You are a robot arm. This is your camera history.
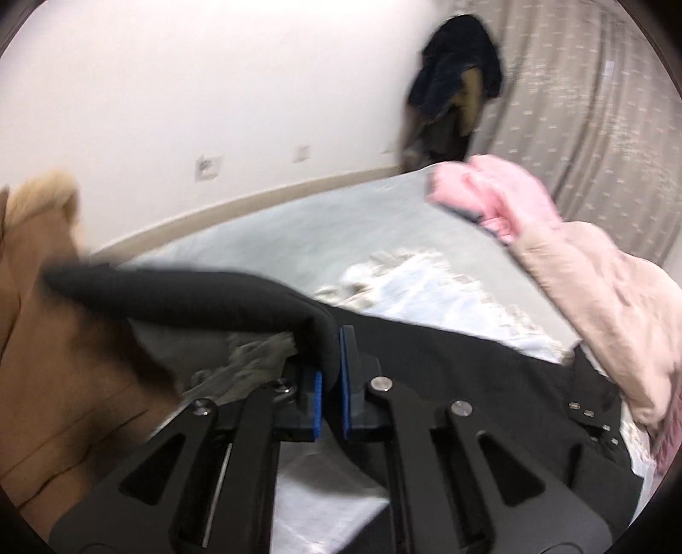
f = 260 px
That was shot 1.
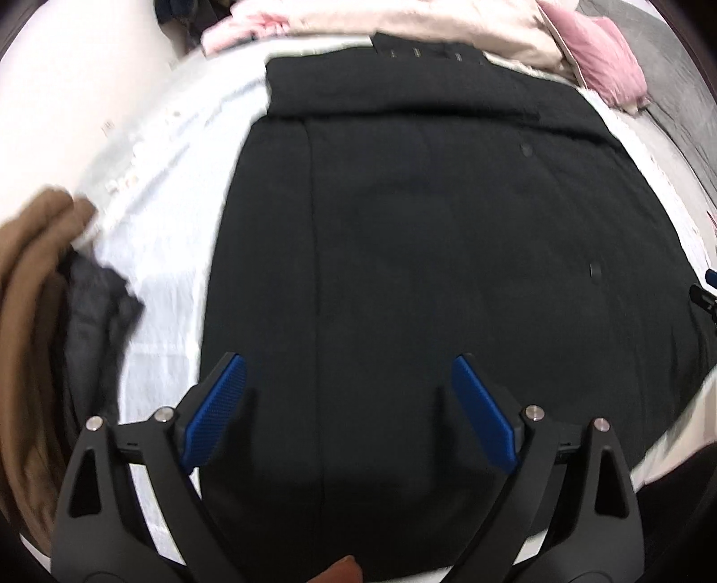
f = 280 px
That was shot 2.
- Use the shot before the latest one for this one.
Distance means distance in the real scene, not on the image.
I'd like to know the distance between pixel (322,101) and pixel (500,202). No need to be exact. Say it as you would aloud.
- ninety-two centimetres
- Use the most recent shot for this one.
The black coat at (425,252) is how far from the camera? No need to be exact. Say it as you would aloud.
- eighteen centimetres
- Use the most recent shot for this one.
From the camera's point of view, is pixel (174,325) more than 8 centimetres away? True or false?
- true
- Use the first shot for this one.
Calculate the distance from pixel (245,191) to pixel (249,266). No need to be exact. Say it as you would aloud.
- eighty-nine centimetres
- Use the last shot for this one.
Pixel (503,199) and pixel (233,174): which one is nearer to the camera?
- pixel (503,199)
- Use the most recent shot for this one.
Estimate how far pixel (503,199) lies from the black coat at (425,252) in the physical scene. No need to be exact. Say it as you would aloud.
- nine centimetres
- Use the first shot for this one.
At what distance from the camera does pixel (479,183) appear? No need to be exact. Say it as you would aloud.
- sixty-six centimetres
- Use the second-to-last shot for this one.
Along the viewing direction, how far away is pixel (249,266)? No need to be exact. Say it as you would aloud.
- thirty centimetres
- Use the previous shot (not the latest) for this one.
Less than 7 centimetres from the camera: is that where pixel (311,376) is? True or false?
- false
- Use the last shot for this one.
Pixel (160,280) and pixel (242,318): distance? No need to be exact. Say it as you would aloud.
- eleven centimetres
